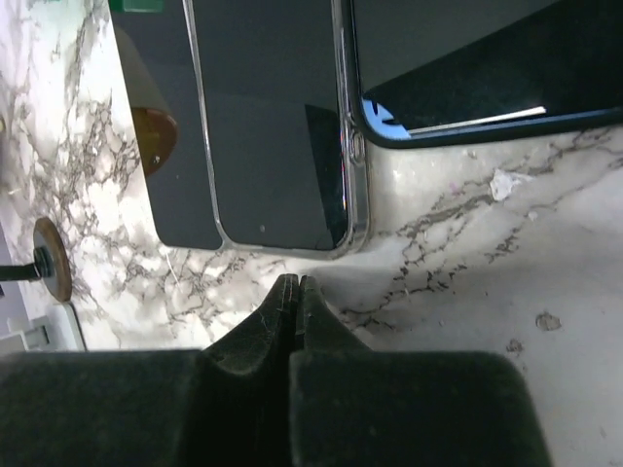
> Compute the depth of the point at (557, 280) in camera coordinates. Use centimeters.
9.5
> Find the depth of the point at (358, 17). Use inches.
4.2
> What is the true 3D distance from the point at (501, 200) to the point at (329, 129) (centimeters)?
5.4
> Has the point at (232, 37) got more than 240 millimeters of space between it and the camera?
No
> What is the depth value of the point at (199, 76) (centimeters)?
16.0
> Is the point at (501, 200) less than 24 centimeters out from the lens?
Yes
